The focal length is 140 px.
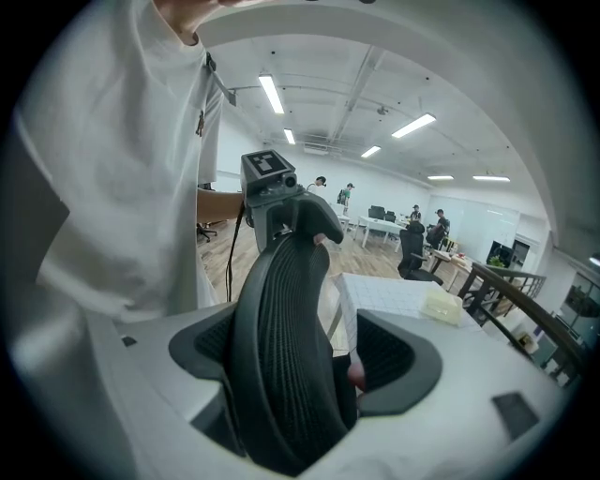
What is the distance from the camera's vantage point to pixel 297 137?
4.939 m

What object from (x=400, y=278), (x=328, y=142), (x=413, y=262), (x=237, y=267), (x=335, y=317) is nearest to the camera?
(x=335, y=317)

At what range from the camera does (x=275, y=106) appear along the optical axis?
2.247 meters

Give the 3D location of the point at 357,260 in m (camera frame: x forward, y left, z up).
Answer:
(2.916, -1.253, -0.536)

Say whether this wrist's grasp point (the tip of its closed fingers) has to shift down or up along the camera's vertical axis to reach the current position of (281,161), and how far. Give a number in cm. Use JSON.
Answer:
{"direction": "up", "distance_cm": 17.4}

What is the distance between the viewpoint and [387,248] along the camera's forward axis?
392.7cm

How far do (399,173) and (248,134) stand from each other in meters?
6.177

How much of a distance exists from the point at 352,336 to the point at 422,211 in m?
7.346

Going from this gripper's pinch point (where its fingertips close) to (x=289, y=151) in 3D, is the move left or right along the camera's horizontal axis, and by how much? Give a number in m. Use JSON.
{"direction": "left", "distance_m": 0.441}

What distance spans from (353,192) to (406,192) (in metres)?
2.445

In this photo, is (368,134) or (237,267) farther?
(368,134)

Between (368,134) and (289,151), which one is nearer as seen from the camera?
(368,134)

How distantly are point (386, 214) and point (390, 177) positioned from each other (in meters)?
1.573

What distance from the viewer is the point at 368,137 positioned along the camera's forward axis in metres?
4.229

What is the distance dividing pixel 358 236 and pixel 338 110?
3910 millimetres

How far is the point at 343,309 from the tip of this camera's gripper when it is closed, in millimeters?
739

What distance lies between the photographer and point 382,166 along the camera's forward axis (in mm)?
5060

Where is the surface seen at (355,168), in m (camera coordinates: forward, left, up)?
(5.255, -2.289, 2.758)

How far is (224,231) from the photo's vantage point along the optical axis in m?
3.378

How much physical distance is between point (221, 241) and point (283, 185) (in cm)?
308.7

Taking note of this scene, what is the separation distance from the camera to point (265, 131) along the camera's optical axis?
443.5 centimetres

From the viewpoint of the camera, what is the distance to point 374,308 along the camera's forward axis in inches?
23.02

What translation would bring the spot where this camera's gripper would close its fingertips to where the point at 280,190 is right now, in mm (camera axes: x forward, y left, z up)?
(95, 21, 119)

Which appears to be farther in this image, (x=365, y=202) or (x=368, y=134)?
(x=365, y=202)

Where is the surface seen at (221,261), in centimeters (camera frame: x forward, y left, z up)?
(211.9, 127.7, -41.9)

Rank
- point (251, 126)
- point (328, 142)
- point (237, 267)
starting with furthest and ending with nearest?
1. point (328, 142)
2. point (251, 126)
3. point (237, 267)

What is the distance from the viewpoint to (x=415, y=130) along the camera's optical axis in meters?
2.811
